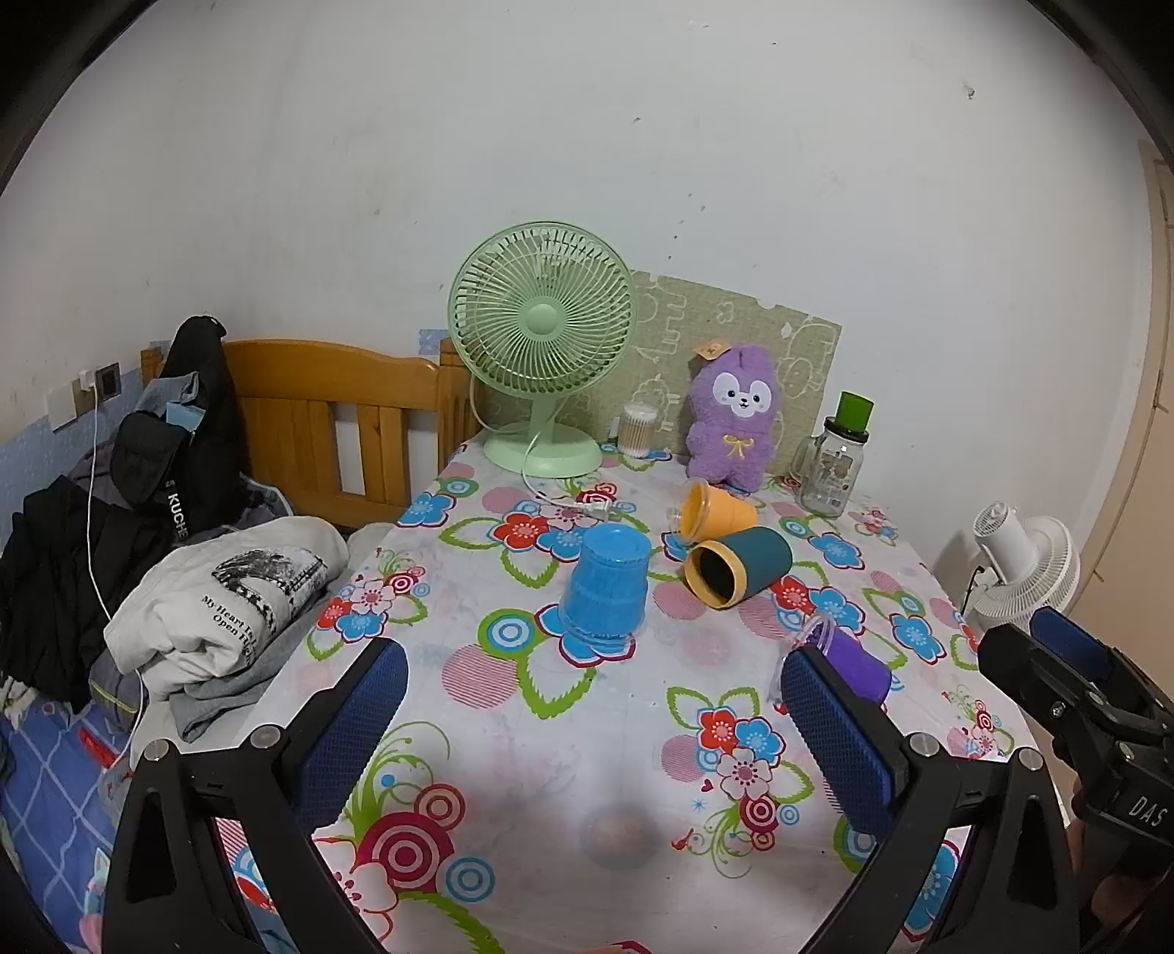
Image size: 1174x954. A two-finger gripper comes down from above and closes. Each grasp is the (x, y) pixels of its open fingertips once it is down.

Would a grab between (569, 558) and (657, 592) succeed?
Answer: Yes

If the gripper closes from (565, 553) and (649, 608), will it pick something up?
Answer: Yes

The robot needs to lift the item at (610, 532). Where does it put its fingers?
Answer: [[561, 568], [658, 589]]

